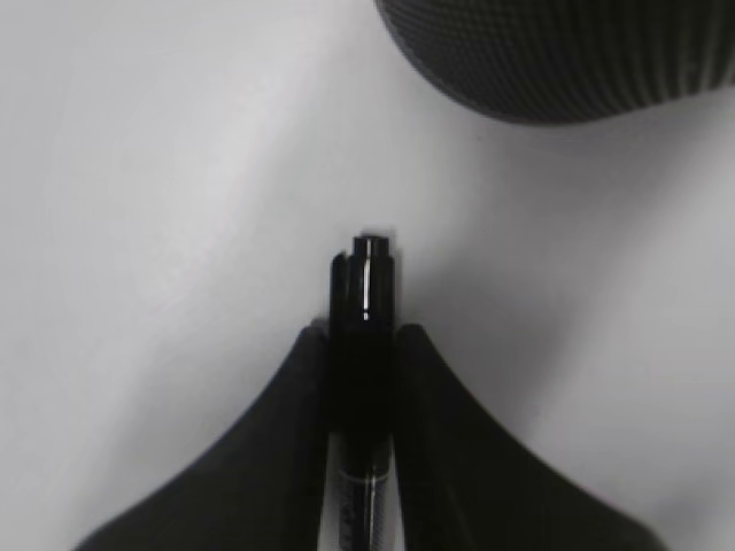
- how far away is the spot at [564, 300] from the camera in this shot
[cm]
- The spot at [564, 300] sits about 12 cm away.
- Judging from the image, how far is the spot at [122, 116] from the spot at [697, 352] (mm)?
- I get 127 mm.
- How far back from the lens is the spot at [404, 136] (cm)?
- That's 11 cm.
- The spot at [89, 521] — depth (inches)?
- Approximately 5 in.
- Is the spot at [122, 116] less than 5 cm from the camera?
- No
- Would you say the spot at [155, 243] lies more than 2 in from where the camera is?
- Yes
